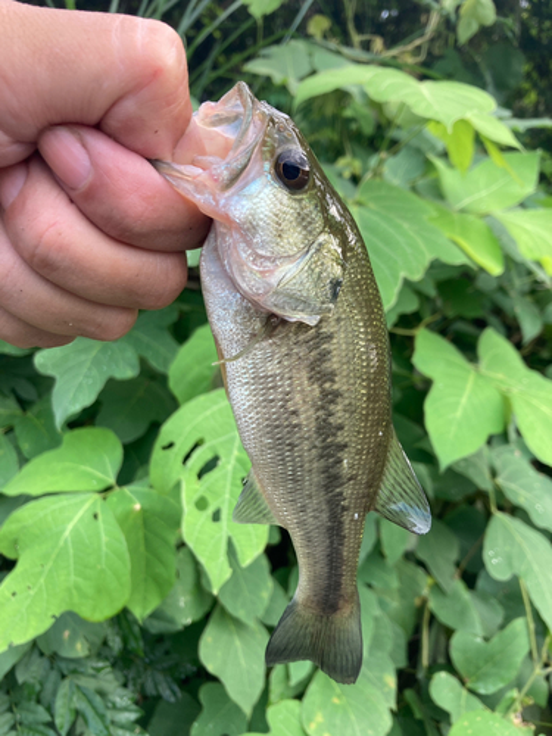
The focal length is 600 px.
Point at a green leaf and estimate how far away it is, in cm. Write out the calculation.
Location: (208, 482)
Edges: (190, 402), (228, 577)
Size in the image = √((228 - 190)² + (577 - 402)²) = 179 px
Real size ≈ 7.0 cm
Distance = focal length × real size / size in the image = 600 × 7.0 / 179 = 23.5 cm
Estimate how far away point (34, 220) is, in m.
0.150
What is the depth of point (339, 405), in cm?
16.9
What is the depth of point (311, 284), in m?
0.163
